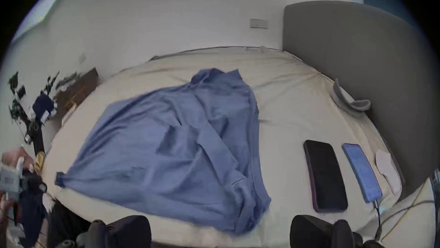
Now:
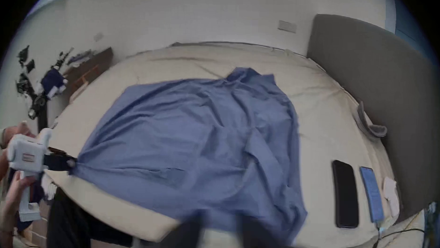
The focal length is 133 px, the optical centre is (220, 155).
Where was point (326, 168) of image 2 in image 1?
[298, 150]
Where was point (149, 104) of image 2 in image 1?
[124, 117]
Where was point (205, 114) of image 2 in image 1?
[167, 117]
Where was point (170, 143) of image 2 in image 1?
[136, 147]
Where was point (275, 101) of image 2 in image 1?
[238, 94]
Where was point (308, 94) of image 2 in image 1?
[277, 82]
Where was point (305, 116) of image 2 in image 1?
[270, 103]
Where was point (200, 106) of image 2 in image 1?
[166, 111]
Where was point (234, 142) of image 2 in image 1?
[187, 136]
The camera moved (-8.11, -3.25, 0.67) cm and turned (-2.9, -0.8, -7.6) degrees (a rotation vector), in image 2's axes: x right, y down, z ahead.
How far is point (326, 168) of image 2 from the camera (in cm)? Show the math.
In image 1: (298, 150)
Lens distortion: too large to triangulate
Depth by eye ≈ 24.0 cm
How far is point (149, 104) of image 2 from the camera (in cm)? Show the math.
In image 1: (124, 117)
Lens distortion: too large to triangulate
Depth by eye ≈ 36.0 cm
